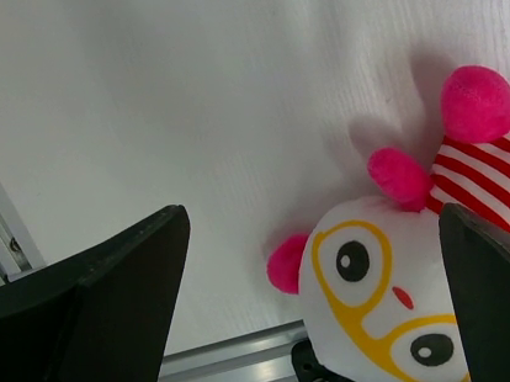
[INFO] lens-to-pink white-faced plush distance: 24.1 centimetres.
[INFO] lateral correction for the pink white-faced plush: Right.
